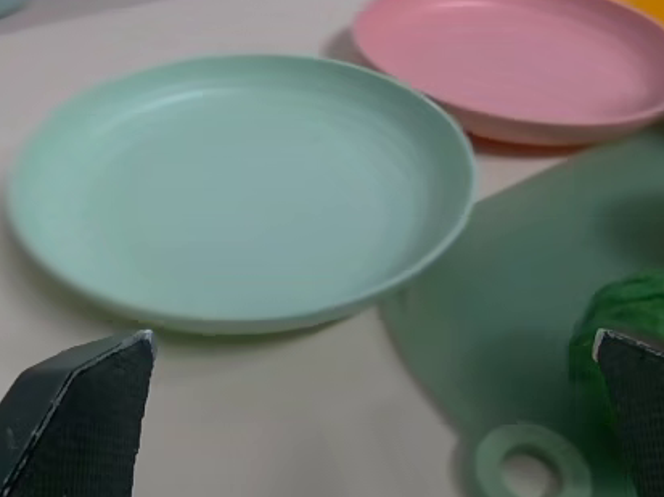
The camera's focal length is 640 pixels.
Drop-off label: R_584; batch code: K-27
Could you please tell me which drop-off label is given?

R_584

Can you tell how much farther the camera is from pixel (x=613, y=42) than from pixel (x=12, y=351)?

20.1 cm

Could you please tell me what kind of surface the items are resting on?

They are resting on a plain, pale, off-white surface.

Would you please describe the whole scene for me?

Two shallow round plates, one pale mint green and one pink, are on a light surface. To the right is a muted green cutting board with a ring-shaped hole at its end, and a leafy-looking dark green item sits over it. Dark gripper fingers are visible at the lower left and lower right edges.

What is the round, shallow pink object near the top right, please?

A pink plate

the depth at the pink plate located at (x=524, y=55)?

40.3 cm

